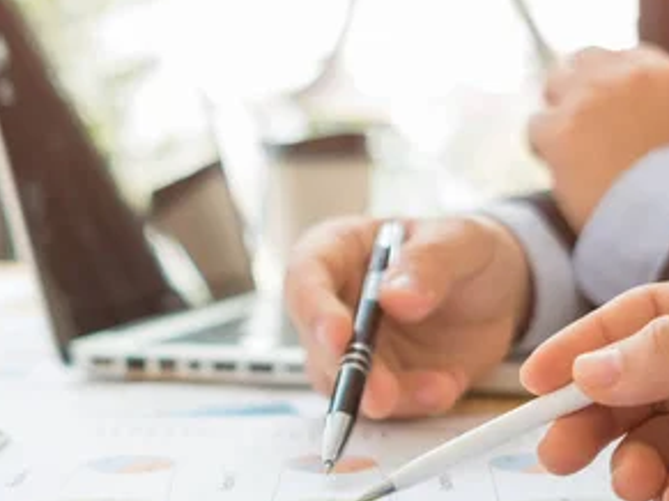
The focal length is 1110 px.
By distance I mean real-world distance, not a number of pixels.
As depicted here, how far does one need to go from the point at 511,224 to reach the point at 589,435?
0.99ft

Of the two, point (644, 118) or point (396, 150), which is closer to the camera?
point (644, 118)

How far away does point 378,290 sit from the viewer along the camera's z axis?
22.2 inches

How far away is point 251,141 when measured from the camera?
1459 mm

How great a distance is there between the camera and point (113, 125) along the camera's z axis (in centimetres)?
84

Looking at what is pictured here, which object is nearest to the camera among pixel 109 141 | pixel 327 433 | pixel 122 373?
pixel 327 433

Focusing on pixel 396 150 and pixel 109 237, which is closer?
pixel 109 237

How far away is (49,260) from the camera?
672mm

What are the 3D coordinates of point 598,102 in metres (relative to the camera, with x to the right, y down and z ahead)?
(0.17, -0.09, 0.74)

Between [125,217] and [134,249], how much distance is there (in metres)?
0.02

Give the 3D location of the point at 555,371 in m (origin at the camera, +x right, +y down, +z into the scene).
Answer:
(0.08, 0.04, 0.42)

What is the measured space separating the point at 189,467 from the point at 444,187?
3.53ft

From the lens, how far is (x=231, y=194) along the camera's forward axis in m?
1.05

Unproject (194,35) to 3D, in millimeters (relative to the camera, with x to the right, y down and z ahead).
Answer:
(-177, -271, 1400)

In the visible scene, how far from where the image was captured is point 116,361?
2.14 feet

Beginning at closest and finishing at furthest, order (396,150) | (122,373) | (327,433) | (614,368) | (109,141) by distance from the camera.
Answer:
(614,368), (327,433), (122,373), (109,141), (396,150)

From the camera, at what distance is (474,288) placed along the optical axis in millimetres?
651

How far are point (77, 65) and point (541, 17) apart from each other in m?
0.85

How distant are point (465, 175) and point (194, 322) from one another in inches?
30.1

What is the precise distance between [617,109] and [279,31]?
885mm

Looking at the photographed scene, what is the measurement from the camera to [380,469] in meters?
0.46

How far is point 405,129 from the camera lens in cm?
151

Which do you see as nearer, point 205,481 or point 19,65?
point 205,481
